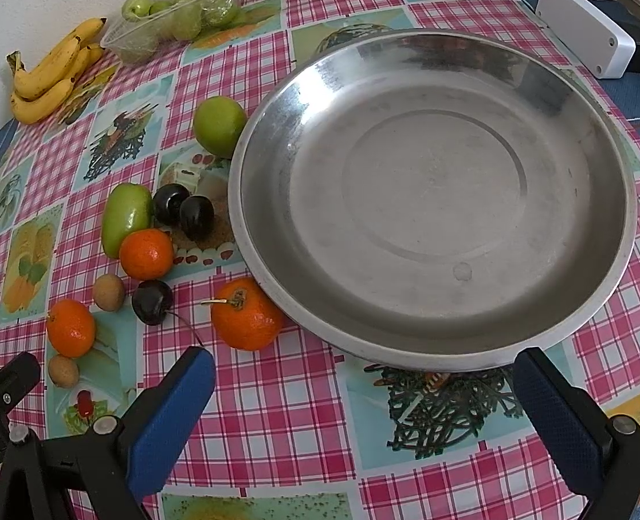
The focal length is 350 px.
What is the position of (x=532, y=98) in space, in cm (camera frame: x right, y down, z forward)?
(14.5, -11.4, 19.3)

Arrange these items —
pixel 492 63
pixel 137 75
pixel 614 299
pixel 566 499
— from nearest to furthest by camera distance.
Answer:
pixel 566 499 → pixel 614 299 → pixel 492 63 → pixel 137 75

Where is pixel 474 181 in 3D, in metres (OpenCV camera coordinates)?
(0.092, -0.048, 0.193)

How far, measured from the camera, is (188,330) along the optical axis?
199mm

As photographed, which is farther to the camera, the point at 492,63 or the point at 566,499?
the point at 492,63

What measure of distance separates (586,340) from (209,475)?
215mm

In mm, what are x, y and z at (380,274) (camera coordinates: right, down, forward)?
(32, 8, 185)

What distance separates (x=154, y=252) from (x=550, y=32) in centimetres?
38.8

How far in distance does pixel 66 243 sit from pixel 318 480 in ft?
0.932

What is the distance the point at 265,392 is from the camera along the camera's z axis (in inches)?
6.84

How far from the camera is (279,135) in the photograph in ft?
0.719

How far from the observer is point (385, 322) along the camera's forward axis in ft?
0.550

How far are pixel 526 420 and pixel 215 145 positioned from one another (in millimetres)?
247

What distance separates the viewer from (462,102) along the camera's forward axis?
217 millimetres

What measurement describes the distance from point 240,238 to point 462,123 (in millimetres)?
163

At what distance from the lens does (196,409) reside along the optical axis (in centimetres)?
9.5

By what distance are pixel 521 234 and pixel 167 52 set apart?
1.391 feet

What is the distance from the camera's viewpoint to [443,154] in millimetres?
205

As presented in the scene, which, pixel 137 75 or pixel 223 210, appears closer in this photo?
pixel 223 210

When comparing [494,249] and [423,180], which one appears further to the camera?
[423,180]

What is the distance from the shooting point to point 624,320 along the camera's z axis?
0.137 m

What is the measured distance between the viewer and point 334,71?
22.6cm

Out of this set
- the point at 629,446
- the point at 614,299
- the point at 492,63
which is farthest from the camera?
the point at 492,63
